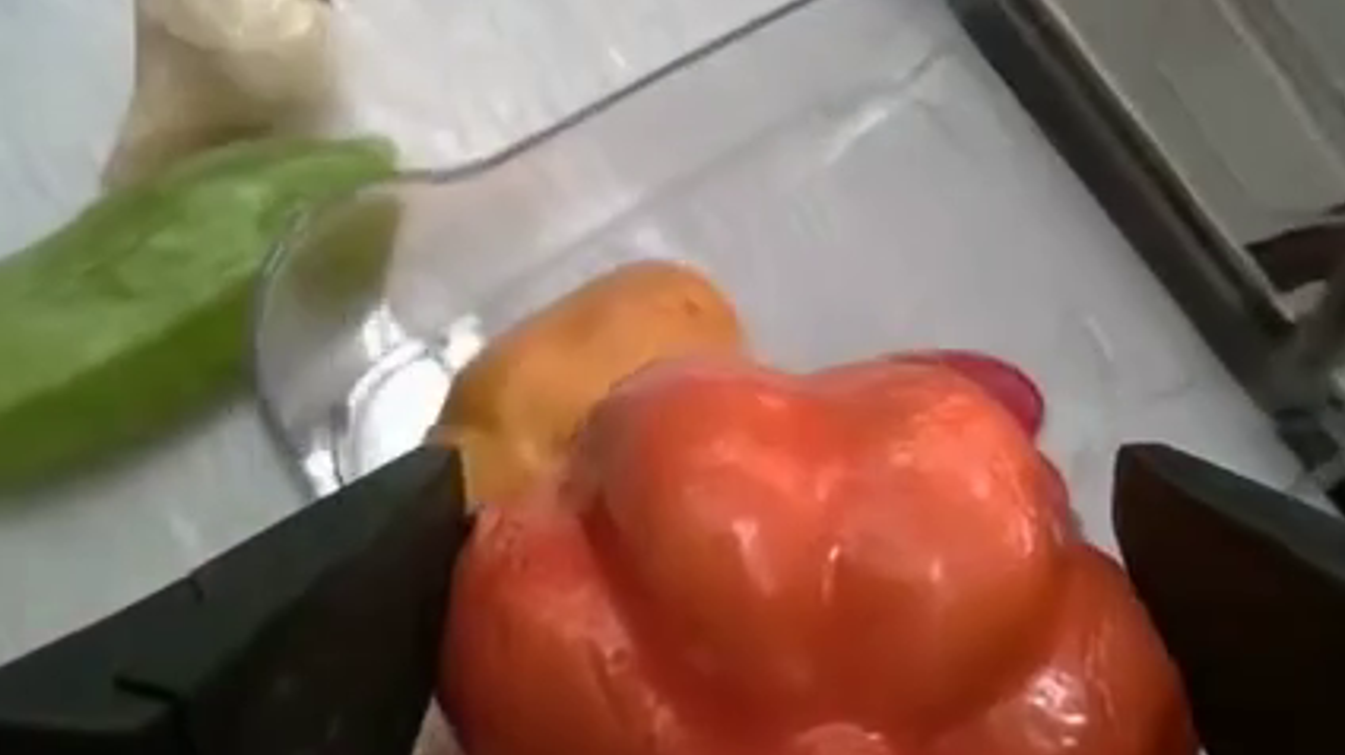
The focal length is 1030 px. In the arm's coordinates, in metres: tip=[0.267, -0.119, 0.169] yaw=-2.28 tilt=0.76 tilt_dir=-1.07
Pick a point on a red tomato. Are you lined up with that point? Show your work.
Red tomato: at (820, 594)
Where the gripper would land if lowered vertically: (792, 495)
Gap right in the image ≈ -0.009 m, ignoring height (the point only appears right of the landing spot because of the viewpoint)
Gap up in the image ≈ -0.012 m
Image right, in the arm's axes = (cos(yaw), sin(yaw)) = (cos(-2.28), sin(-2.28)) = (-0.651, -0.759)
Image up, in the arm's axes = (-sin(yaw), cos(yaw)) = (0.759, -0.651)
Move = gap right × image right + gap up × image up = -0.009 × (-0.651, -0.759) + (-0.012) × (0.759, -0.651) = (-0.003, 0.015) m
New position = tip + move = (0.267, -0.119) + (-0.003, 0.015) = (0.264, -0.104) m
Distance to move = √((-0.003)² + 0.015²) = 0.015 m
Lined up (within 0.02 m)? 0.015 < 0.02, so yes
